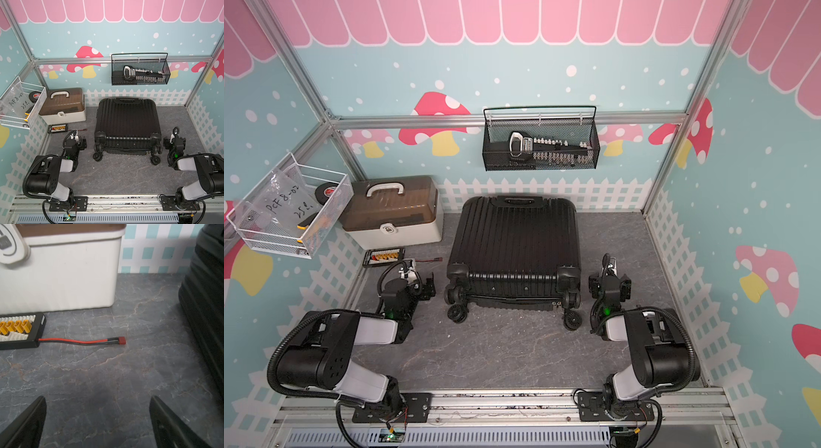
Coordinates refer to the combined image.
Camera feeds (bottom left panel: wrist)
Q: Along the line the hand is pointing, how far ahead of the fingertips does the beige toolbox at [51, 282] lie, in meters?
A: Roughly 0.168 m.
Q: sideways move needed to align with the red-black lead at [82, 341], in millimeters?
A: 22 mm left, more or less.
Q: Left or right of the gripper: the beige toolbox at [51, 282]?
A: I'd say left.
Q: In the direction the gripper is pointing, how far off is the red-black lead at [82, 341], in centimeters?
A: Still 11.9 cm.
